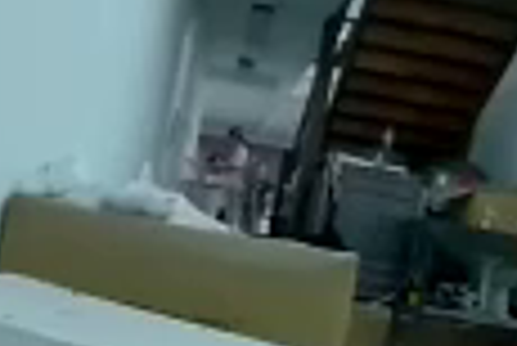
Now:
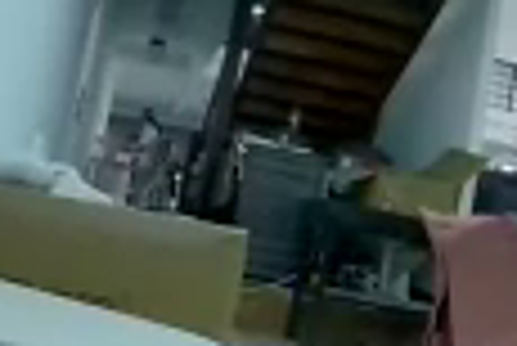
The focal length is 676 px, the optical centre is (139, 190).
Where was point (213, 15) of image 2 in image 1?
[302, 35]
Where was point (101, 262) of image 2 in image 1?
[217, 288]
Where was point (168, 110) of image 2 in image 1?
[256, 128]
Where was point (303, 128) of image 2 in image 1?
[397, 145]
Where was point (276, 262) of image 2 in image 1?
[376, 282]
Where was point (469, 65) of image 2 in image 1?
out of view
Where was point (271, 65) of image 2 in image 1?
[364, 83]
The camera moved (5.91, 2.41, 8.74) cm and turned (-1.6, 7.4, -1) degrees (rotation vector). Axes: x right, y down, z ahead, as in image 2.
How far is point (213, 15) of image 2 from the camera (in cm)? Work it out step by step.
In image 1: (302, 35)
Lens distortion: small
Without the rotation = (302, 35) rotated by (1.6, -7.4, 1) degrees = (215, 21)
Shift in y = 21 - 15 = 6 px, too small to triangulate
Depth ~ 455.9 cm
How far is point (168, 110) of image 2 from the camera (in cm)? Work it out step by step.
In image 1: (256, 128)
Lens distortion: small
Without the rotation = (256, 128) rotated by (1.6, -7.4, 1) degrees = (169, 111)
Shift in x = 169 - 168 = 1 px, too small to triangulate
Depth ~ 460.4 cm
